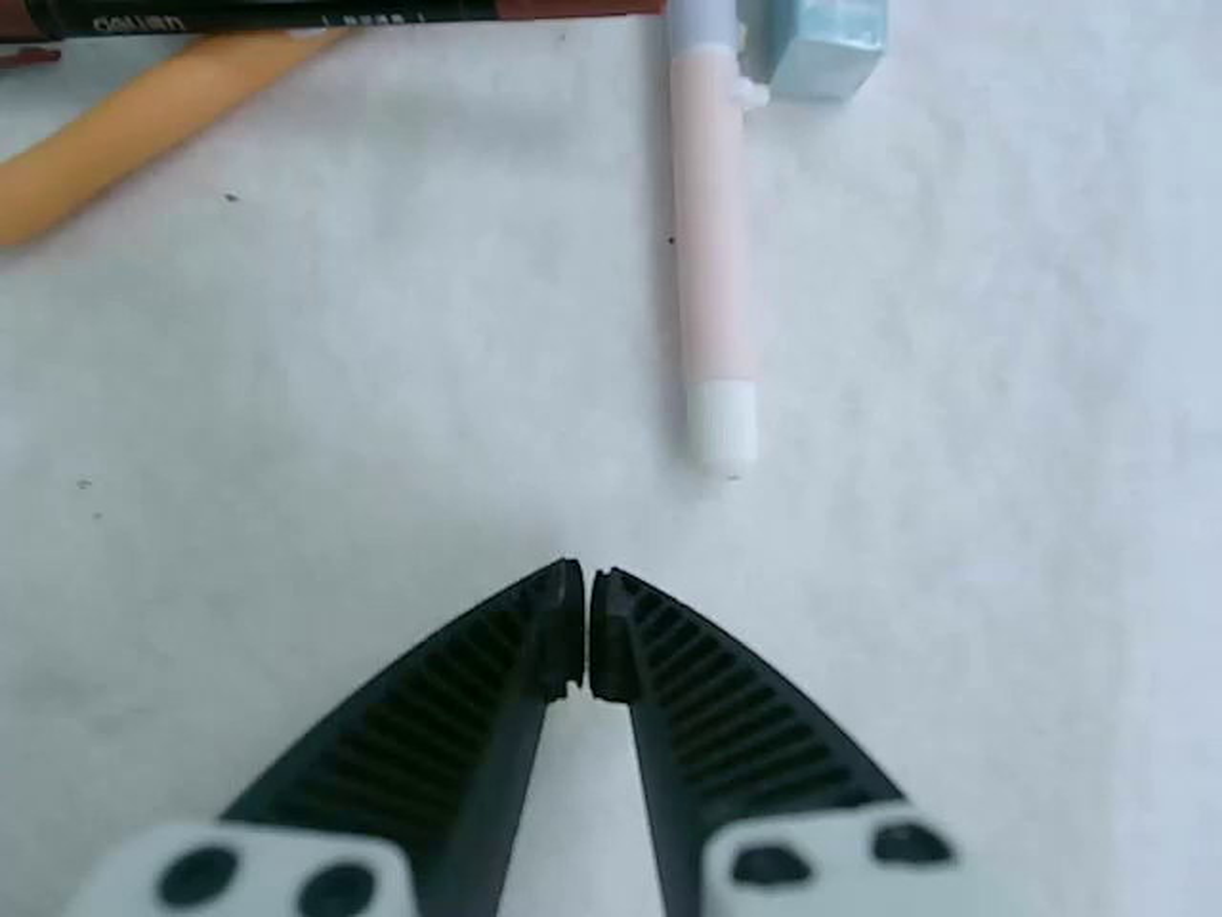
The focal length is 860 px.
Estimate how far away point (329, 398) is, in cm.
15.2
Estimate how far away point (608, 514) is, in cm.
15.1
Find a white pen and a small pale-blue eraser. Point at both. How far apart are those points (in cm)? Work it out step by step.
White pen: pixel (707, 81), depth ~ 15.4 cm
Small pale-blue eraser: pixel (825, 42), depth ~ 14.9 cm
Gap in the image plane ~ 2.0 cm
Depth gap = 15.4 - 14.9 = 0.5 cm
Distance = sqrt(gap in the image plane**2 + depth gap**2) = sqrt(2.0**2 + 0.5**2) = 2.1 cm
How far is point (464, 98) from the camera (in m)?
0.161
